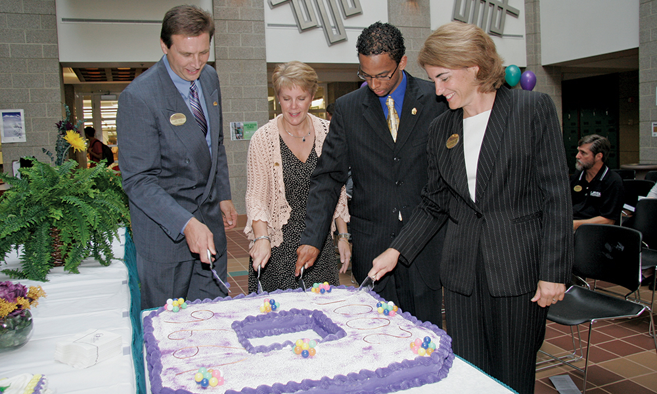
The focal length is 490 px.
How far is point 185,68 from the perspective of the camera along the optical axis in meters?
1.96

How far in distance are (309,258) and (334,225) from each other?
468 mm

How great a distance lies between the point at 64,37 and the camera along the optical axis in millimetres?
7316

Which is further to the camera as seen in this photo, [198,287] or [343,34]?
[343,34]

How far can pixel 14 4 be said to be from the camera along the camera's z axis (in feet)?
23.3

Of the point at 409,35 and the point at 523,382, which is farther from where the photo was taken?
the point at 409,35

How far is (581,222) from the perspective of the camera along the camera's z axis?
4102 mm

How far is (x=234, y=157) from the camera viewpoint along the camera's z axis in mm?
8148

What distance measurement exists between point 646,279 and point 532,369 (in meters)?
2.73

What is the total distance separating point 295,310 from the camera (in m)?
1.62

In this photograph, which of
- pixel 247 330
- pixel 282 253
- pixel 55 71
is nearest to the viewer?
pixel 247 330

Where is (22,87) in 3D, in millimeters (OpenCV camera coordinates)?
(-4526, -1628, 7250)

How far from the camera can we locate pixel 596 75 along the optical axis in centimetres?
1247

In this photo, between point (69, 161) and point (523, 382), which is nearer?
point (523, 382)

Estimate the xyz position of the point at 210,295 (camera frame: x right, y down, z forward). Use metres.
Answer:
(-0.51, 0.43, 2.14)

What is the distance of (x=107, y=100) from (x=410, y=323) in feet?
37.4

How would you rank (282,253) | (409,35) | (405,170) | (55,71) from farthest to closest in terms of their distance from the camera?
(409,35) > (55,71) > (282,253) > (405,170)

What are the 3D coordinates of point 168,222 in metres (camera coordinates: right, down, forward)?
(-0.59, 0.09, 1.82)

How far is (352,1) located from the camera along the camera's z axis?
8398mm

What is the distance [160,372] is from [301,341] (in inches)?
13.7

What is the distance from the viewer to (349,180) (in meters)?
5.23

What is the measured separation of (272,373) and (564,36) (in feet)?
32.8

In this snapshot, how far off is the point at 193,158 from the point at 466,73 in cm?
109
